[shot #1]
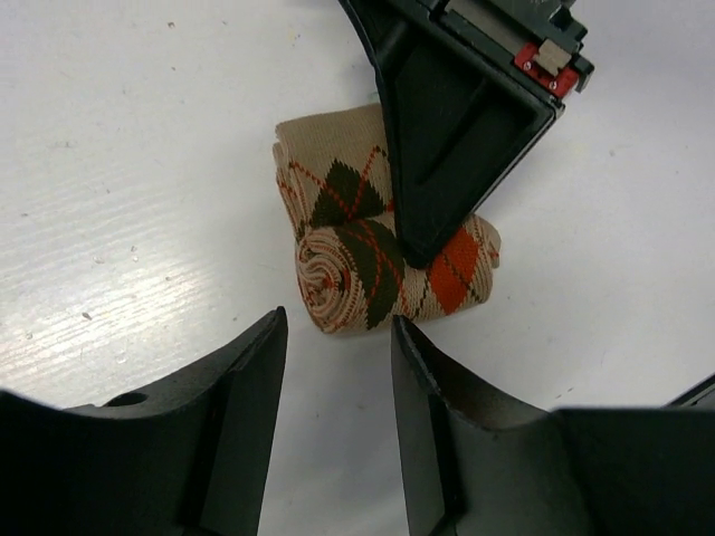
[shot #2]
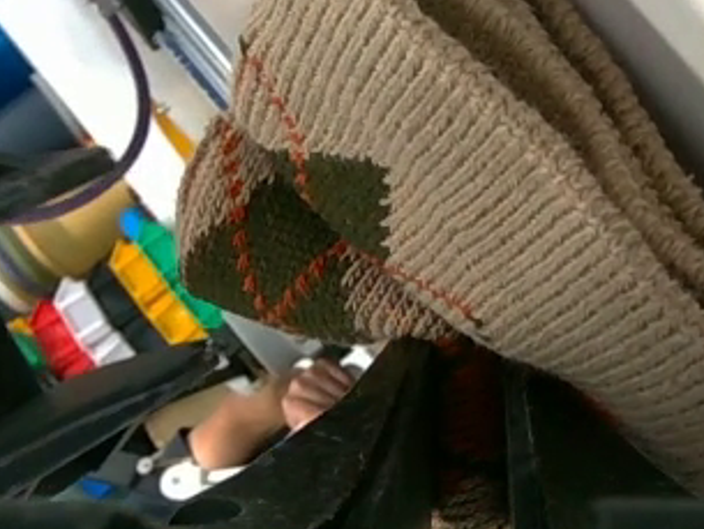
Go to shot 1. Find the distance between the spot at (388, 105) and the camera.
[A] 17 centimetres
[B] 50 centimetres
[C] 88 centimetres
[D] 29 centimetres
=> A
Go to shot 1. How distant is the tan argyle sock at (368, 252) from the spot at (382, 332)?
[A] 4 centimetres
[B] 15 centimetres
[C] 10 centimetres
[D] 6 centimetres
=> D
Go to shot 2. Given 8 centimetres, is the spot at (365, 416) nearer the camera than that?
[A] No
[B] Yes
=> A
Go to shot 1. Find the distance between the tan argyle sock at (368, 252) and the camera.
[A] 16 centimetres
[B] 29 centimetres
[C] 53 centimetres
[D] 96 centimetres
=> A
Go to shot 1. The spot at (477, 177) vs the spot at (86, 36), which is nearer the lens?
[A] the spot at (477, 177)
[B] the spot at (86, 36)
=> A
